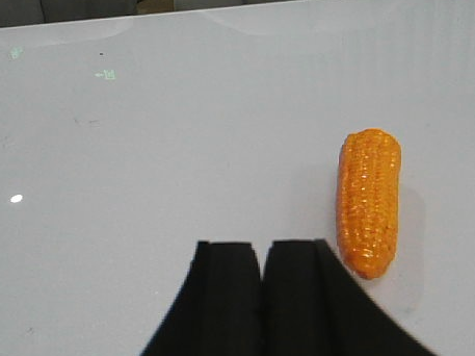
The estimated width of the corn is four centimetres.
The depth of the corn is thirty-seven centimetres.
